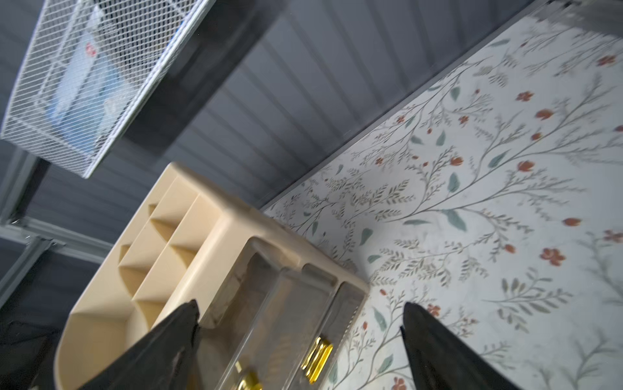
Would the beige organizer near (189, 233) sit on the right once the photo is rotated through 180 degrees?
yes
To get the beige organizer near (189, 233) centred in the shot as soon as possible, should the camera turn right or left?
left
